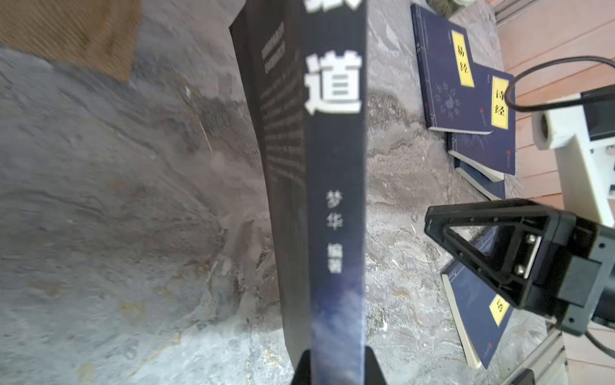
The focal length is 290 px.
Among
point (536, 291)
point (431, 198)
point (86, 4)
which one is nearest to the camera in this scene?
point (536, 291)

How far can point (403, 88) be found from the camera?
0.381m

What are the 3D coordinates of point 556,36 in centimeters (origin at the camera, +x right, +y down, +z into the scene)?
(55.7, -32.6, 58.7)

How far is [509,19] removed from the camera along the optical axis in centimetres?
66.1

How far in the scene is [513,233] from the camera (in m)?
0.189

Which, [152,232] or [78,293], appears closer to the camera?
[78,293]

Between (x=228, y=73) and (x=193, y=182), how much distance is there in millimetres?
92

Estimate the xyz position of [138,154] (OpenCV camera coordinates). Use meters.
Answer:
(-0.109, -0.023, 0.202)

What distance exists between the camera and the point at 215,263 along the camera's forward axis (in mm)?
216

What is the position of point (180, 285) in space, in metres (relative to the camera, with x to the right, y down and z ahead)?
(-0.084, 0.058, 0.202)

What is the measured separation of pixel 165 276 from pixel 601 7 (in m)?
0.866

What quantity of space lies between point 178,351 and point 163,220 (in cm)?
8.0

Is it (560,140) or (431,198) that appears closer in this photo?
(560,140)

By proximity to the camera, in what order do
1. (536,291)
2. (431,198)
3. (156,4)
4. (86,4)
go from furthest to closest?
(431,198)
(156,4)
(86,4)
(536,291)

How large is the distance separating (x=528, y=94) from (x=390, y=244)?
0.603 m

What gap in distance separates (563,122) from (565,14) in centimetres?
65.3

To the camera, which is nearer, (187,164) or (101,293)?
(101,293)

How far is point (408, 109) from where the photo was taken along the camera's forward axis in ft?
1.247

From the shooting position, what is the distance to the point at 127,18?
211mm

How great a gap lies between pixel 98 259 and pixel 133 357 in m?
0.058

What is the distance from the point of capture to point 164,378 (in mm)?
188

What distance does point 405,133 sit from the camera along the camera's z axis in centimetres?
36.8

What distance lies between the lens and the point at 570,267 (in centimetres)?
15.5
